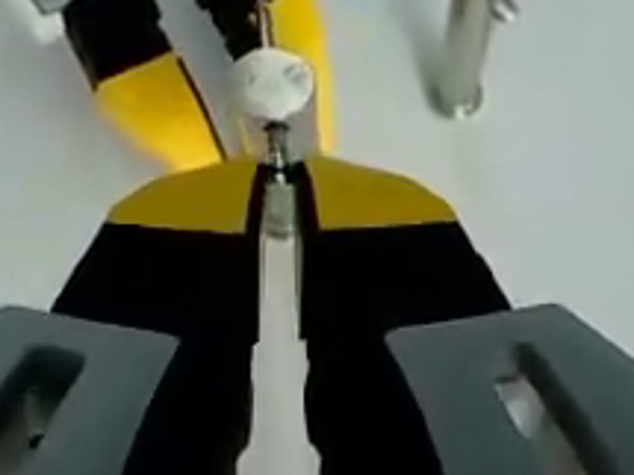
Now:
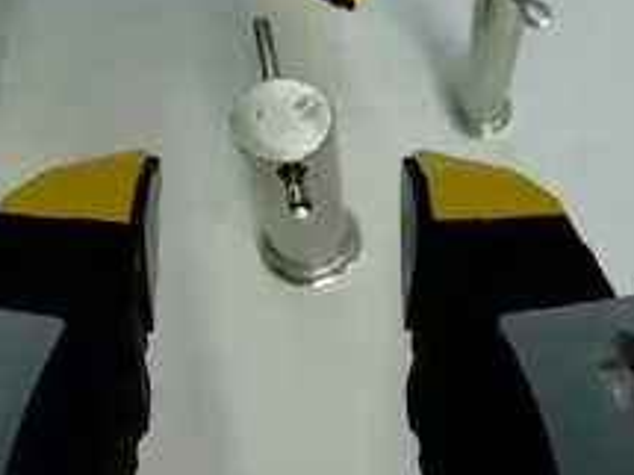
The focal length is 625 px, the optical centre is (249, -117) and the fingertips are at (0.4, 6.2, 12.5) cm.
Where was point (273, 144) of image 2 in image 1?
[262, 103]
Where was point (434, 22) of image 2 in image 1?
[416, 8]
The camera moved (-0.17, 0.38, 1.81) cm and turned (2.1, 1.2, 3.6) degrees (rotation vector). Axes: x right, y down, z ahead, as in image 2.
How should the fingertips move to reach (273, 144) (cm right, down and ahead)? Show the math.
Same point in image 1: (262, 103)
Lens distortion: too large to triangulate
Depth by eye ≈ 10.5 cm
Right of the camera ≈ 0.4 cm
Down from the camera ≈ 4.7 cm
From the fingertips = (right, down, depth) - fingertips = (0.4, 4.7, 10.5) - (0.4, 6.2, 12.5) = (0.0, -1.5, -2.0) cm
Would the fingertips close on that exact spot? maybe
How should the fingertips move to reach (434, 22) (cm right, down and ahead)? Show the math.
Same point in image 1: (416, 8)
Lens distortion: too large to triangulate
Depth by eye ≈ 20.4 cm
Right of the camera ≈ 6.4 cm
Down from the camera ≈ 4.8 cm
From the fingertips = (right, down, depth) - fingertips = (6.4, 4.8, 20.4) - (0.4, 6.2, 12.5) = (6.0, -1.4, 7.9) cm
Would the fingertips close on that exact spot? no
